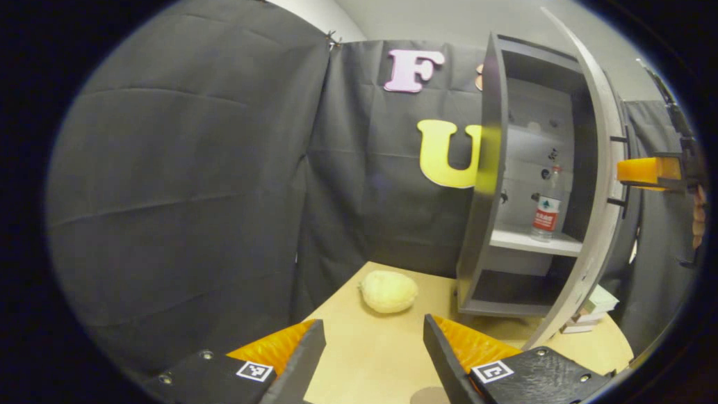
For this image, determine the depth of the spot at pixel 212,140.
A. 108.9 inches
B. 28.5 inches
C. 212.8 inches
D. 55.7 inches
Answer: B
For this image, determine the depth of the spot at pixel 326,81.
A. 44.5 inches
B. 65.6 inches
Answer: A
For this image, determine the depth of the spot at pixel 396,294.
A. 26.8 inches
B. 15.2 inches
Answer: A
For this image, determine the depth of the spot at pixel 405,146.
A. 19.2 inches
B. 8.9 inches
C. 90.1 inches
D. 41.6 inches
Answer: D
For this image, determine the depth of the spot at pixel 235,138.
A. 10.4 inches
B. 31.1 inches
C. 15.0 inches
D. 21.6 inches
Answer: B
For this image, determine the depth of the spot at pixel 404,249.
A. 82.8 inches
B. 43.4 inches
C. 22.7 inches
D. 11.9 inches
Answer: B
